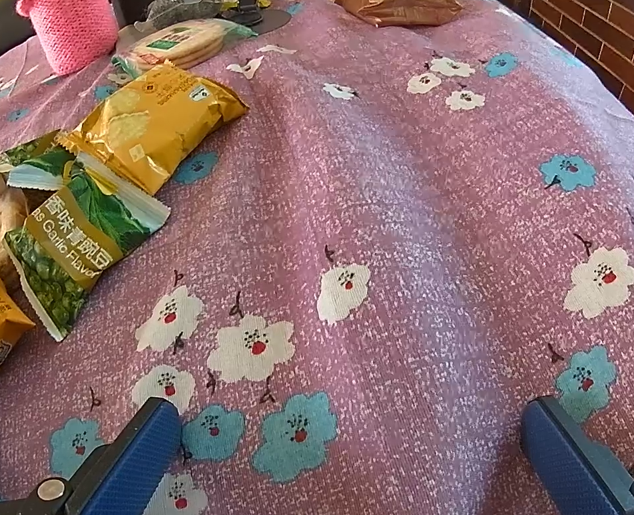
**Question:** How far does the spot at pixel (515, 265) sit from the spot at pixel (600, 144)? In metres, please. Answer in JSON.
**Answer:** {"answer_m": 0.079}

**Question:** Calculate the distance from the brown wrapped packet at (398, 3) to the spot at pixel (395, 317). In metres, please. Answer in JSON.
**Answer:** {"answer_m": 0.250}

